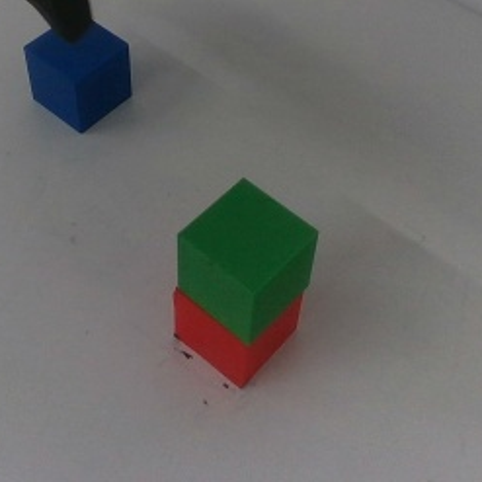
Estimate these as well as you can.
For my lab report, what is the width of the green cube at <248, 250>? Reply in plain English. Answer: The physical width of the green cube at <248, 250> comes out to 67 mm.
Which is further off, the blue cube at <79, 75> or the red cube at <229, 342>? Reply in plain English. Answer: Of the blue cube at <79, 75> and the red cube at <229, 342>, the more remote from the camera is the blue cube.
Please tell me the depth of the green cube at <248, 250> as seen from the camera. Reply in plain English. Answer: The distance from the camera to the green cube at <248, 250> is 421 mm.
